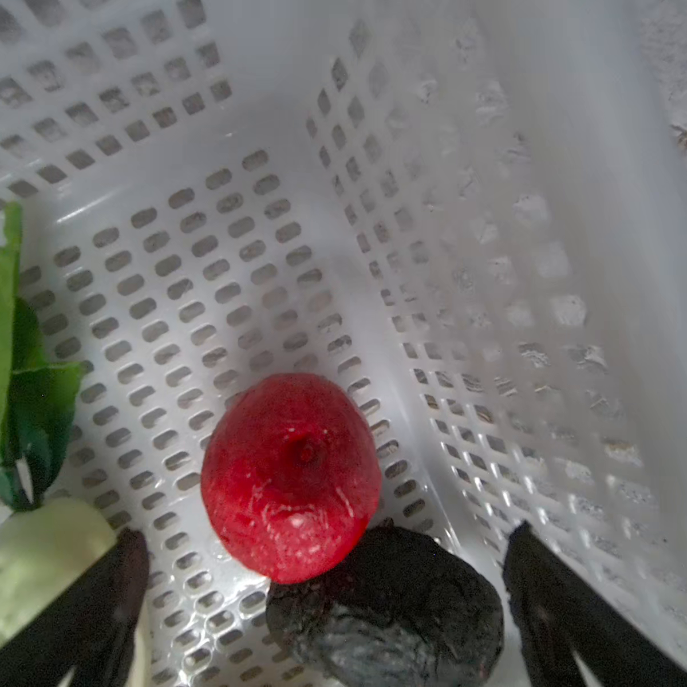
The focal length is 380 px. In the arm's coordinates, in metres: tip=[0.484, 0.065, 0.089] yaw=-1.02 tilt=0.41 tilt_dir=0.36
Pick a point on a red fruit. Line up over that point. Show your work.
Red fruit: at (292, 476)
Where the gripper would land: (320, 525)
Offset right in the image ≈ -0.007 m
Offset up in the image ≈ 0.013 m
Image right, in the arm's axes = (cos(yaw), sin(yaw)) = (cos(-1.02), sin(-1.02)) = (0.523, -0.852)
Image up, in the arm's axes = (-sin(yaw), cos(yaw)) = (0.852, 0.523)
Move = offset right × image right + offset up × image up = -0.007 × (0.523, -0.852) + 0.013 × (0.852, 0.523) = (0.007, 0.013) m
Goal = tip + move = (0.484, 0.065) + (0.007, 0.013) = (0.491, 0.078) m
Distance to move = √(0.007² + 0.013²) = 0.015 m
Lined up to begin with (within 0.02 m)? 0.015 < 0.02, so yes
